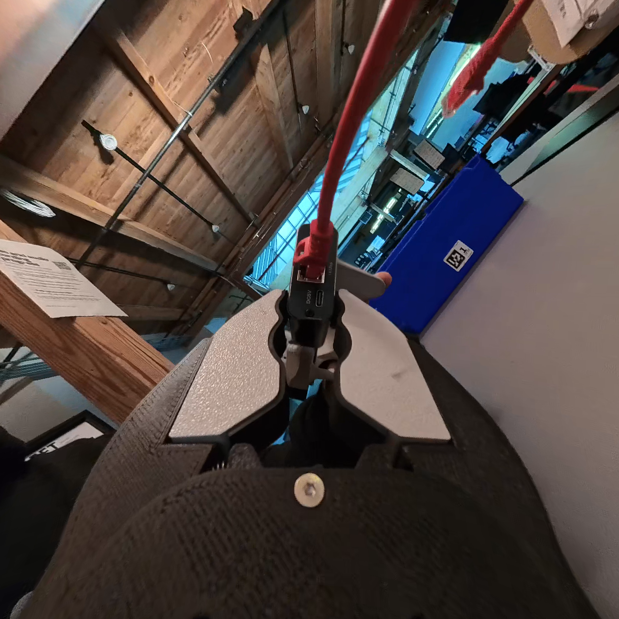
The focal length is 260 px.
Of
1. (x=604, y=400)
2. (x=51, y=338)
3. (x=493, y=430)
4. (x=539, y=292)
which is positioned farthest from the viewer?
(x=51, y=338)

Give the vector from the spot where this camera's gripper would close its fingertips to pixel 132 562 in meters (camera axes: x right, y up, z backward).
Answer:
(-0.028, -0.048, 0.103)

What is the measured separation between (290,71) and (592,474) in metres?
5.109

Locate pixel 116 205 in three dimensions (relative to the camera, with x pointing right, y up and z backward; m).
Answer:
(-2.160, 1.166, -2.903)

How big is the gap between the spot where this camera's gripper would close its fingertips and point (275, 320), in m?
0.046

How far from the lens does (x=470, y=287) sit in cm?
35.7

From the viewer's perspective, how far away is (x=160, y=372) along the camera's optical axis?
0.848 m

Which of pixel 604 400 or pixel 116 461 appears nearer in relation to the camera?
pixel 116 461

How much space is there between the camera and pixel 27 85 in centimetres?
106.3

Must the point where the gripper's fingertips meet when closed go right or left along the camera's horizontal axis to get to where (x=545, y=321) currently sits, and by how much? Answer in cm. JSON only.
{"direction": "right", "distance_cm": 17.6}

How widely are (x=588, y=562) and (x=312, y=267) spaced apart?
0.151 m

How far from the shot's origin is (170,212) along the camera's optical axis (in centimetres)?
361.5

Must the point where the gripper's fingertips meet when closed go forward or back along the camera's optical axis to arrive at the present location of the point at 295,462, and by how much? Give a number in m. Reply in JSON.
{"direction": "forward", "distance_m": 0.159}

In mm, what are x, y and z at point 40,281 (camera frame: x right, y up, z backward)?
(-878, 91, -846)

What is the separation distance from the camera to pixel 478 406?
0.232 feet

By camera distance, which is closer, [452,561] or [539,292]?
[452,561]

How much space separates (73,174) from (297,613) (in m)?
3.416

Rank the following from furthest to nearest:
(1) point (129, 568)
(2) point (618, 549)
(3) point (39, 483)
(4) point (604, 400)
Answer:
1. (3) point (39, 483)
2. (4) point (604, 400)
3. (2) point (618, 549)
4. (1) point (129, 568)

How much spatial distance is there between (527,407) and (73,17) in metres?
1.857

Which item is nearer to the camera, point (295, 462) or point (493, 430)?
point (493, 430)

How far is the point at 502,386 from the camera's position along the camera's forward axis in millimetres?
188

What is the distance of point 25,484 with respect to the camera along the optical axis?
284 mm

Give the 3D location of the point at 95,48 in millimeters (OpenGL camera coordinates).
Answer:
(-1610, 1964, -1955)

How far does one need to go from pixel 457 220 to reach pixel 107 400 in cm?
101.2

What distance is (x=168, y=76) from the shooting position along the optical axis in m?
2.499

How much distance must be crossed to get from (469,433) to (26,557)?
1.256 feet

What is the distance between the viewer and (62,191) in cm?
216.6
